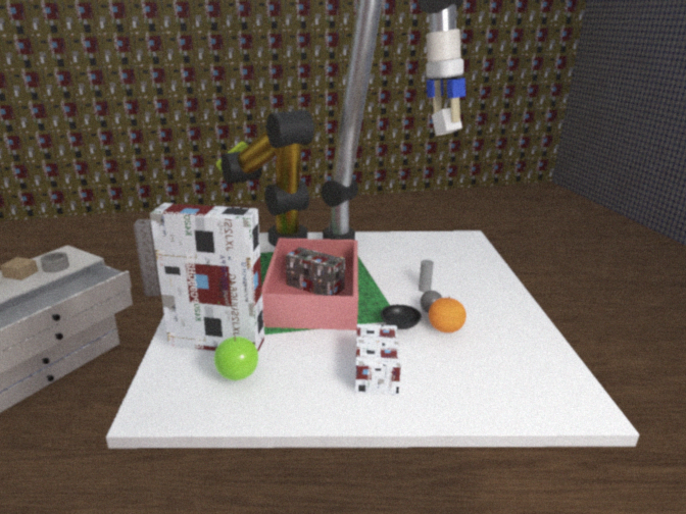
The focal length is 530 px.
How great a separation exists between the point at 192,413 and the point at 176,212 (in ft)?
1.13

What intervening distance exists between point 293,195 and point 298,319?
452 mm

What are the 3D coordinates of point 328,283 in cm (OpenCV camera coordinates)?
(-3.4, 5.9, 119.8)

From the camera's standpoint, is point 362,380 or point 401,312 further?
point 401,312

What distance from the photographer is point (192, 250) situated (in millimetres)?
932

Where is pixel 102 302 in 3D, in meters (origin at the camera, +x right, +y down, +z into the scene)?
(-0.990, 0.188, 2.125)

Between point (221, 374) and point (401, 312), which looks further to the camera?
point (401, 312)

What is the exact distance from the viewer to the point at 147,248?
9.072ft

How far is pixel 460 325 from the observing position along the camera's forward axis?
1.08 metres

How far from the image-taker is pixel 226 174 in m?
1.53

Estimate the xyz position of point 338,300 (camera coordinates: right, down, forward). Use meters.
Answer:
(-0.010, 0.088, 1.072)

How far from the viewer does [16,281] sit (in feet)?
6.77

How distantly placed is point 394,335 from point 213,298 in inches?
13.37

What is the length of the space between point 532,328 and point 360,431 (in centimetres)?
48.1

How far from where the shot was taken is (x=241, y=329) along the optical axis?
0.99 m

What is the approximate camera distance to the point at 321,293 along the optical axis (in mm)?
1220

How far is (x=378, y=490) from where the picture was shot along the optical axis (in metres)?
1.76

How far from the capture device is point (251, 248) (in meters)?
0.92

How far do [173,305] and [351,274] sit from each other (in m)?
0.48

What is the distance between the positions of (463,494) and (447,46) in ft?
4.53
